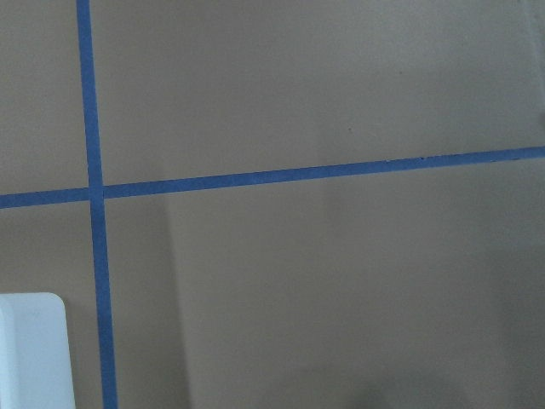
Prompt: Is it point (88, 174) or point (479, 144) that's farther from the camera?
Response: Point (479, 144)

Prompt: Estimate, in the real 3D scene, the distance from point (444, 209) to point (18, 201).
Response: 0.334 metres

Prompt: Who is nearer to the camera, point (444, 209) or point (28, 284)?
Response: Point (28, 284)

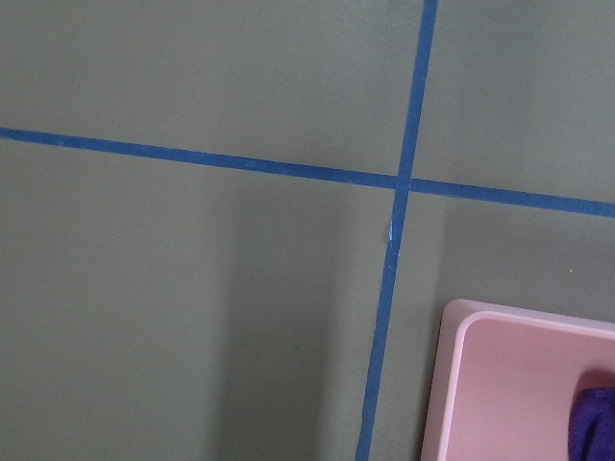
Prompt: Is it point (516, 274) or point (2, 380) that's farther from the camera?
Response: Point (2, 380)

Prompt: Estimate, in the real 3D scene, the distance from point (545, 308) to point (516, 274).
Response: 0.032 metres

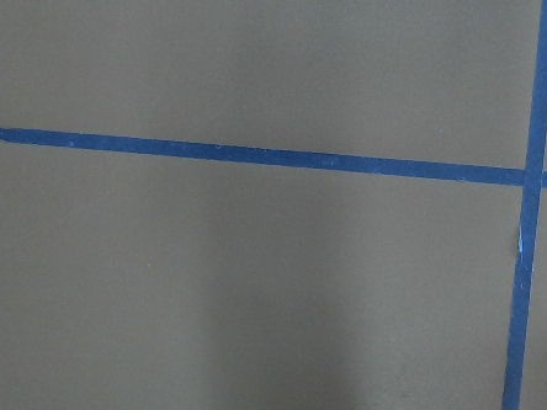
Prompt: Estimate, in the real 3D scene, the distance from point (450, 190) to point (365, 69).
Response: 0.089 metres

